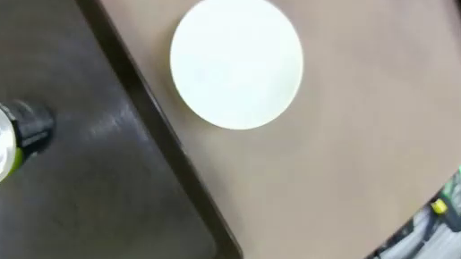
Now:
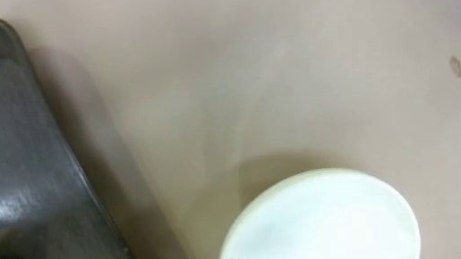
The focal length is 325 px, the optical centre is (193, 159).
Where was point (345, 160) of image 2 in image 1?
hidden
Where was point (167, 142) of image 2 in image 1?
[150, 3]
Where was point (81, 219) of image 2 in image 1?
[91, 58]
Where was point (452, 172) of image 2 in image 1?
[338, 27]
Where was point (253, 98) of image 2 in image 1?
out of view
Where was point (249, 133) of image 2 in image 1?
out of view
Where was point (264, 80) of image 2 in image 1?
out of view
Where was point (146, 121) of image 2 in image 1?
out of view
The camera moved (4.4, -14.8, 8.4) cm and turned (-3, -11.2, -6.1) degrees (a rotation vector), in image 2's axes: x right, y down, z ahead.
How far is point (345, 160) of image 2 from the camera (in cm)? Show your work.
Same point in image 1: hidden, so can't triangulate
Depth ~ 18.1 cm
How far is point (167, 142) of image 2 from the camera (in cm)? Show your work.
Same point in image 1: (150, 3)
Lens distortion: too large to triangulate
Depth ~ 18.2 cm
